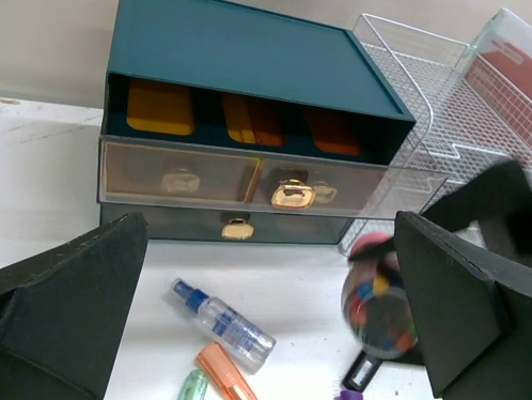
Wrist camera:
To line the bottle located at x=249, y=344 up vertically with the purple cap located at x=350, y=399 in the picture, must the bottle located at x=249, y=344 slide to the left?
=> No.
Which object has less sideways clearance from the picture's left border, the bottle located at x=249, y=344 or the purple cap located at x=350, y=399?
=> The bottle.
